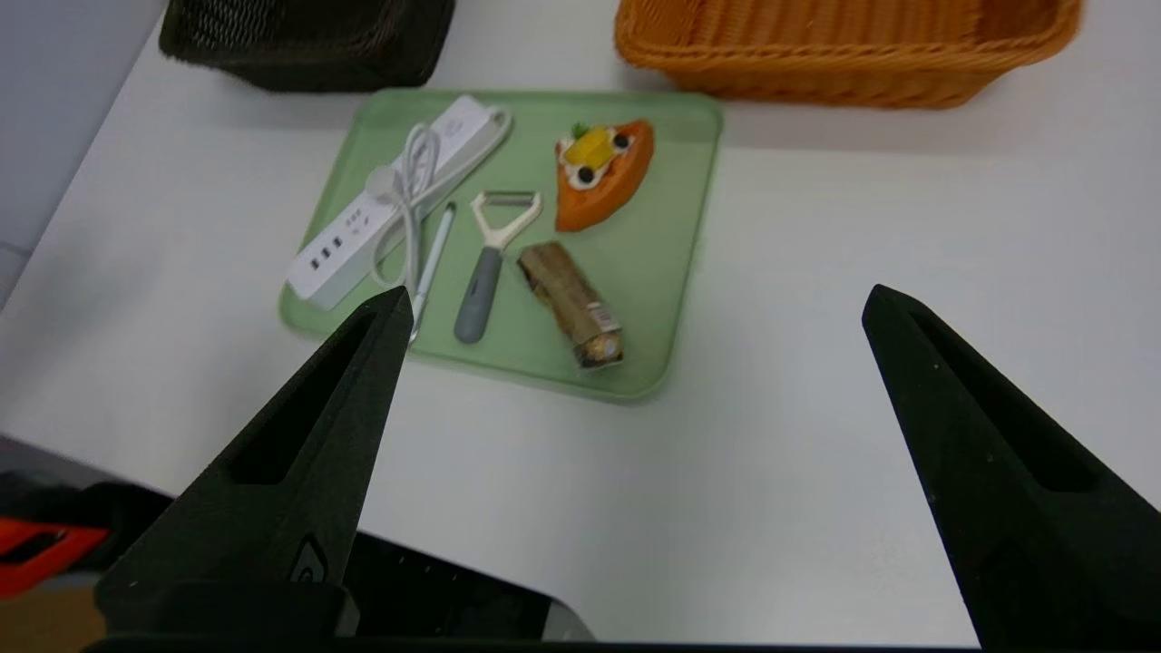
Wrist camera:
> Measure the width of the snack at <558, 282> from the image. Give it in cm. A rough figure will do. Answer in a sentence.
The span of the snack at <558, 282> from edge to edge is 3 cm.
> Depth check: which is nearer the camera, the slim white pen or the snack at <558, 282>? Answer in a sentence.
When the slim white pen and the snack at <558, 282> are compared by distance to the camera, the closer is the snack.
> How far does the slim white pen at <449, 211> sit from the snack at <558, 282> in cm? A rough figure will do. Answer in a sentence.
Between the snack at <558, 282> and the slim white pen at <449, 211>, the distance is 15 cm.
